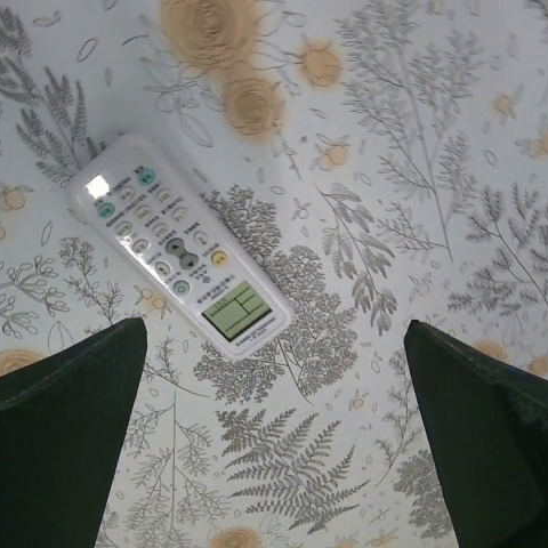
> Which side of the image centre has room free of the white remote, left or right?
right
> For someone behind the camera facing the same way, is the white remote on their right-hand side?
no
